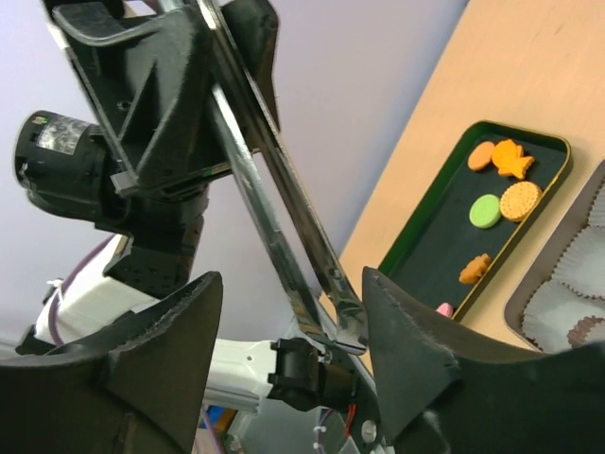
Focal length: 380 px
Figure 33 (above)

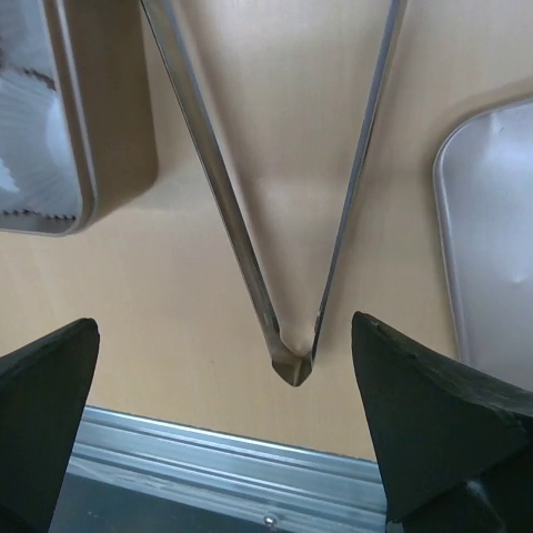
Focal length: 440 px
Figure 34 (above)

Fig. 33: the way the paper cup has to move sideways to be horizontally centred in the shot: left.
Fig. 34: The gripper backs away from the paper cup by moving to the right.
